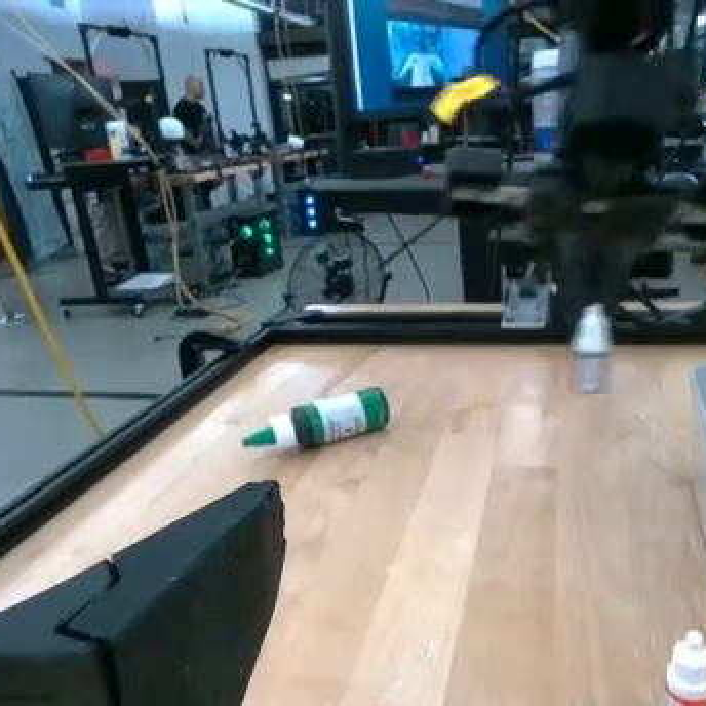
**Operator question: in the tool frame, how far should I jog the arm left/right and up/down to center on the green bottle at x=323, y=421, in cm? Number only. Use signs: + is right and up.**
(-10.6, -16.2)

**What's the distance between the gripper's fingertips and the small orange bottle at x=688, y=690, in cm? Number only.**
20.2

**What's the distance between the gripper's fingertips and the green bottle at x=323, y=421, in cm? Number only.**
43.9

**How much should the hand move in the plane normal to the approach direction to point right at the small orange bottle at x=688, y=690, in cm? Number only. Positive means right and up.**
(8.7, -14.9)

